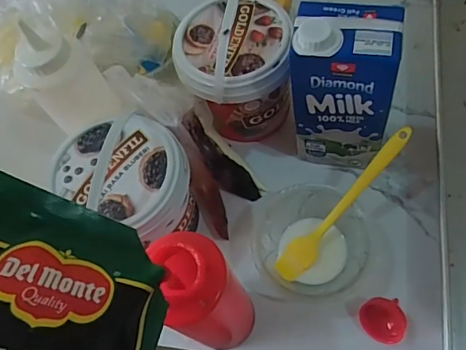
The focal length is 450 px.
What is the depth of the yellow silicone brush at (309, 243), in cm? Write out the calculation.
Edge pixels: (412, 131), (277, 272)
True size across the line of sight ≈ 19.9 cm
Apparent size = √((412 − 277)² + (272 − 131)²) = 195 px
Distance = focal length × true size ÷ apparent size = 450 × 19.9 ÷ 195 = 45.9 cm
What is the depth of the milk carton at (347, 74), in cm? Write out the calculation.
Edge pixels: (346, 3), (346, 166)
True size across the line of sight ≈ 16.5 cm
Apparent size = 166 − 3 = 163 px
Distance = focal length × true size ÷ apparent size = 450 × 16.5 ÷ 163 = 45.6 cm
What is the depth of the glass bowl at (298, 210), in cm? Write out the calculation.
Edge pixels: (252, 240), (368, 240)
True size across the line of sight ≈ 12.2 cm
Apparent size = 368 − 252 = 116 px
Distance = focal length × true size ÷ apparent size = 450 × 12.2 ÷ 116 = 47.3 cm
